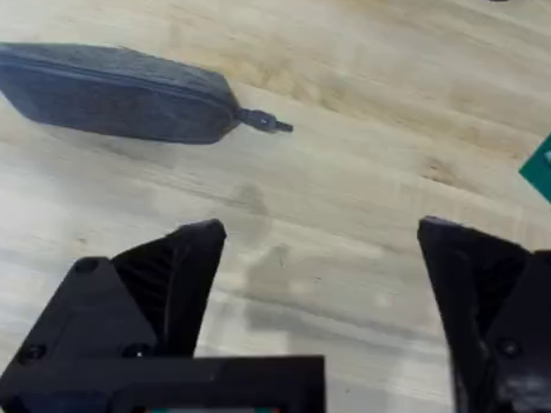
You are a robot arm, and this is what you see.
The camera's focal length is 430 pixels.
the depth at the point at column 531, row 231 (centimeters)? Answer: Looks like 48.1 centimeters.
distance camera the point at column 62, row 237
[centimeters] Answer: Depth: 46.0 centimeters.
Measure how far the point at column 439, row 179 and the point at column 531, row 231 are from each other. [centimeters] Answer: Just about 12.6 centimeters.
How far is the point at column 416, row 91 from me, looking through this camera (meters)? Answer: About 0.496 meters.
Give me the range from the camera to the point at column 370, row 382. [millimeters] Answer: Estimated at 453 millimeters.
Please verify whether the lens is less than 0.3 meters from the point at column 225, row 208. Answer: no
